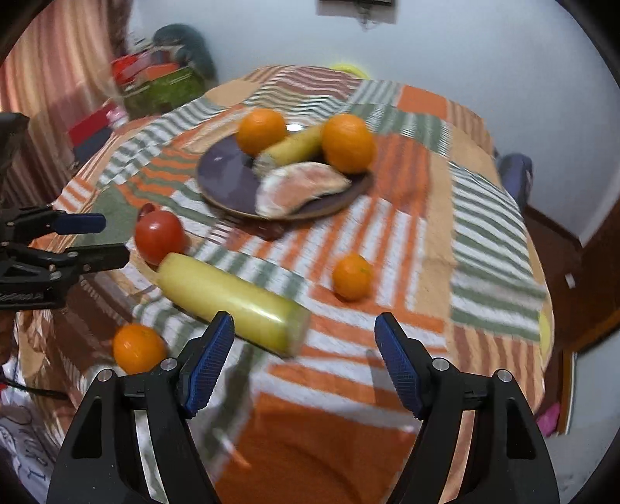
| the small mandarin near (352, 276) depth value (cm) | 16.8 |
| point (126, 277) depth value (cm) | 16.7 |
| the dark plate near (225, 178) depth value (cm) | 24.4 |
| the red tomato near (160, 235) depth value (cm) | 16.5 |
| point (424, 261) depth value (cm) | 19.1 |
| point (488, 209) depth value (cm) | 23.3 |
